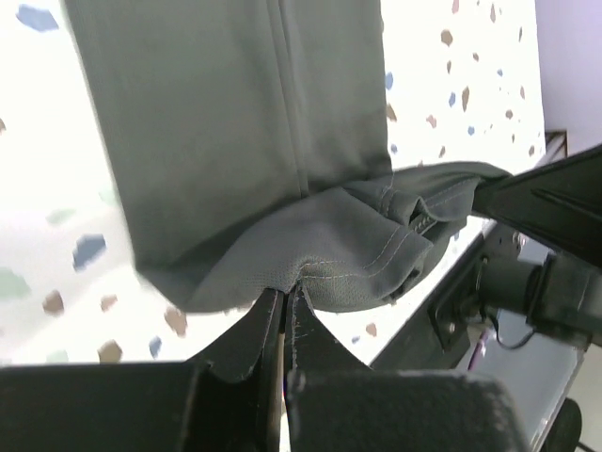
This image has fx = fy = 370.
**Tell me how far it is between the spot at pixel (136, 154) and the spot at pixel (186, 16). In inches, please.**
3.2 inches.

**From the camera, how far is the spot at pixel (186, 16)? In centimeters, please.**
19.8 centimeters.

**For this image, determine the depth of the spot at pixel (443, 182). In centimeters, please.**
21.2 centimeters.

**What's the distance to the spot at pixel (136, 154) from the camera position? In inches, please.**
7.6 inches.

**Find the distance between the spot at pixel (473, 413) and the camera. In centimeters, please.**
3.1 centimeters.

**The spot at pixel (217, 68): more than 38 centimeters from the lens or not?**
No.

